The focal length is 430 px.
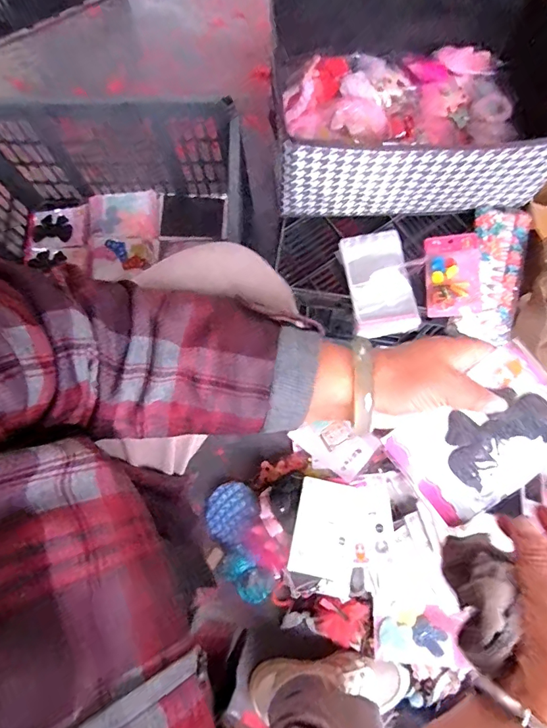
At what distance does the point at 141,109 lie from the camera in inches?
28.03

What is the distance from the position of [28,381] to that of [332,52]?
0.750 metres

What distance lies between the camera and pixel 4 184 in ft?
2.795

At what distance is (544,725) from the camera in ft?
0.765

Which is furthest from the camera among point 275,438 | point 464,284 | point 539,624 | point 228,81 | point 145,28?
point 145,28

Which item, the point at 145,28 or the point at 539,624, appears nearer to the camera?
the point at 539,624

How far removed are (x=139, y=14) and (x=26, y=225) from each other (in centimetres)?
70.6

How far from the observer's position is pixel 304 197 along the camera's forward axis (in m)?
0.632

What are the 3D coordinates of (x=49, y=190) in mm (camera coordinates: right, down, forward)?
(-453, -355, 887)

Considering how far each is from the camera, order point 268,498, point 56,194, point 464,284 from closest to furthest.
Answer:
point 464,284
point 268,498
point 56,194

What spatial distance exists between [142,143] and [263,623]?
876 mm

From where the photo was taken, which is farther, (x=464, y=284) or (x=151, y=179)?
(x=151, y=179)

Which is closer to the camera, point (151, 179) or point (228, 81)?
point (151, 179)

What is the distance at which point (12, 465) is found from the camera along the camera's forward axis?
0.202 meters

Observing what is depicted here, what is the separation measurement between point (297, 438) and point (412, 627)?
336 mm

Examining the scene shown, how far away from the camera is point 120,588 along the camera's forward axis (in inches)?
9.19

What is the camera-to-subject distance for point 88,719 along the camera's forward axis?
0.195m

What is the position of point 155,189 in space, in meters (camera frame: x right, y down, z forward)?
(-0.236, -0.355, 0.871)

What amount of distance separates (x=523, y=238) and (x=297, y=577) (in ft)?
2.120

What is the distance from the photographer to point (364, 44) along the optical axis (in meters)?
0.705

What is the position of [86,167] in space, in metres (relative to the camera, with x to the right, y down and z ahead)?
(-0.356, -0.378, 0.829)

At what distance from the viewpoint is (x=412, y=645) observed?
634 mm

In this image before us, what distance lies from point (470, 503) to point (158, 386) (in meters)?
0.249
